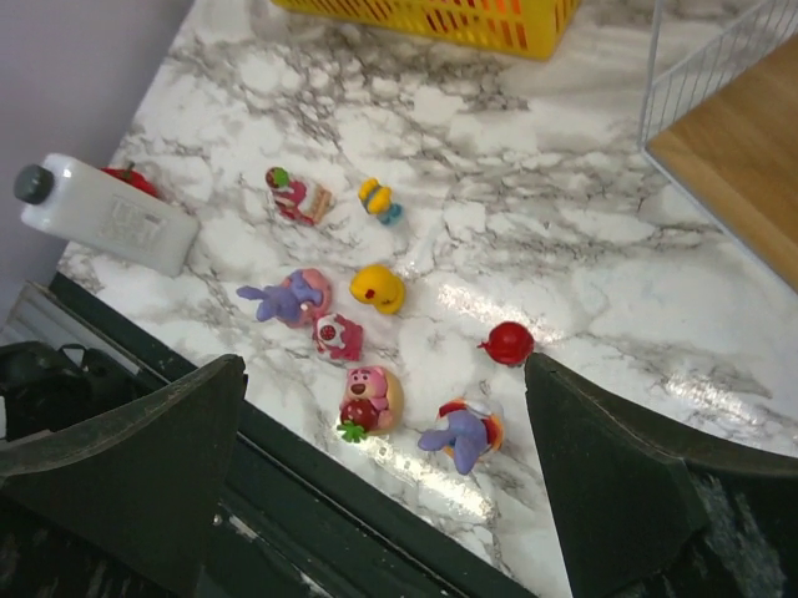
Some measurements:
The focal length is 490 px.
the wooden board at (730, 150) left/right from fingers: right: 26 centimetres
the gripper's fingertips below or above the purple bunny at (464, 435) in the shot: above
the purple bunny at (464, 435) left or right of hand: right
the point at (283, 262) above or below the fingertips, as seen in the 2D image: above
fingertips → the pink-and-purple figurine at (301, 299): 34 centimetres
